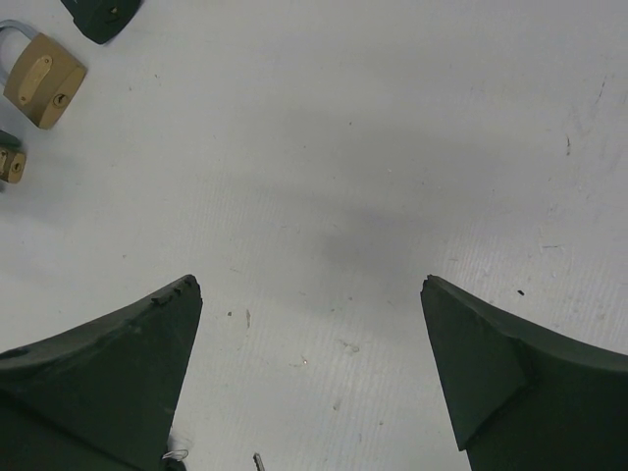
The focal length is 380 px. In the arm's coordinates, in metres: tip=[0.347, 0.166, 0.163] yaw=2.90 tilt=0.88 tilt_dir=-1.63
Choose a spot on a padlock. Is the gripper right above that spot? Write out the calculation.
Padlock: at (12, 157)
Going straight down, the gripper lands at: (356, 257)
Gap right in the picture ≈ -0.311 m
Gap up in the picture ≈ 0.086 m
Picture right, in the arm's axes = (cos(yaw), sin(yaw)) = (cos(2.90), sin(2.90)) = (-0.971, 0.239)
Picture up, in the arm's axes = (-sin(yaw), cos(yaw)) = (-0.239, -0.971)
Move = gap right × picture right + gap up × picture up = -0.311 × (-0.971, 0.239) + 0.086 × (-0.239, -0.971) = (0.281, -0.158) m
Target = tip + move = (0.347, 0.166) + (0.281, -0.158) = (0.628, 0.008) m
Distance to move = √(0.281² + (-0.158)²) = 0.322 m
Lined up (within 0.02 m)? 0.322 ≥ 0.02, so no
